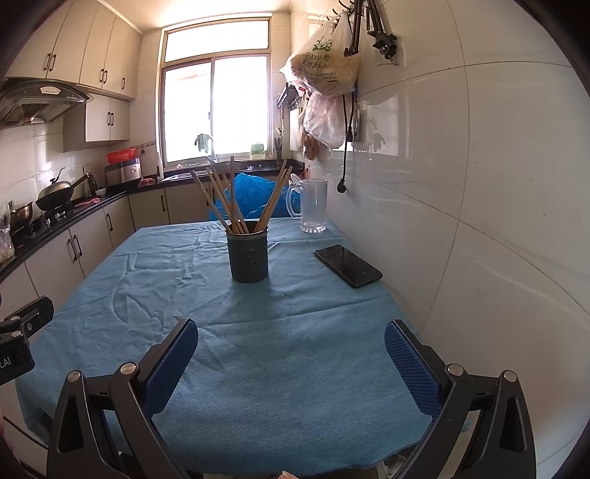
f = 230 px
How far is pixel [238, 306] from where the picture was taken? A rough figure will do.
about 36 centimetres

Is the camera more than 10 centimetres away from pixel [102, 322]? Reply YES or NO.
YES

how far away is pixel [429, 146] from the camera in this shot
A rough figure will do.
about 37 centimetres

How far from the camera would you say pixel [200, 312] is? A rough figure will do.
about 34 centimetres

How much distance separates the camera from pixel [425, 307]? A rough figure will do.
about 43 centimetres

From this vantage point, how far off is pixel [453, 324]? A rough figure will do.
about 34 centimetres

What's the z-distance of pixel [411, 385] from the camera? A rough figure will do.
about 7 centimetres

